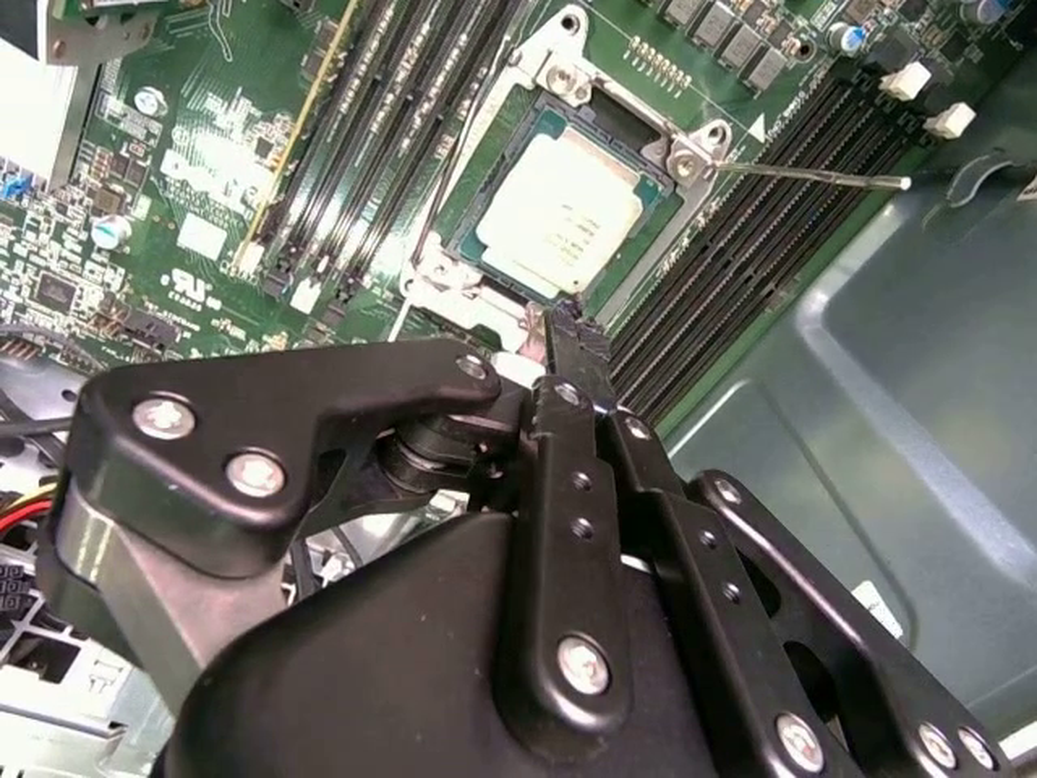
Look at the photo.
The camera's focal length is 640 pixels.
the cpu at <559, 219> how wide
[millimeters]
The cpu at <559, 219>: about 43 mm.

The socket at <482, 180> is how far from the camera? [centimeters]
20.1 cm, roughly.

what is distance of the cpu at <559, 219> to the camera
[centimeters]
It's roughly 20.2 cm from the lens.

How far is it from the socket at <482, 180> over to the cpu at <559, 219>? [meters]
roughly 0.027 m

